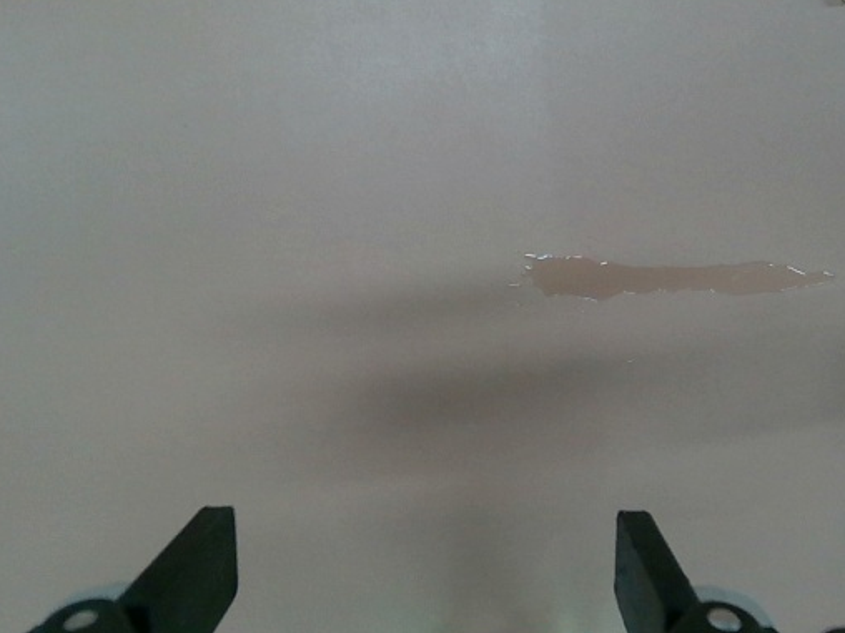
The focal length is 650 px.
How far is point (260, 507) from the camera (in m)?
0.637
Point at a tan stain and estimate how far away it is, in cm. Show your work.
Position in the image: (573, 274)
Endpoints: (529, 276), (815, 284)
Apparent size = sqrt((815 - 529)^2 + (284 - 276)^2) = 286 px
Actual size: about 26.3 cm
Distance from the camera = focal length * actual size / apparent size = 650 * 26.3 / 286 = 59.8 cm
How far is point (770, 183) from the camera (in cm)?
56.8
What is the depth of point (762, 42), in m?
0.542
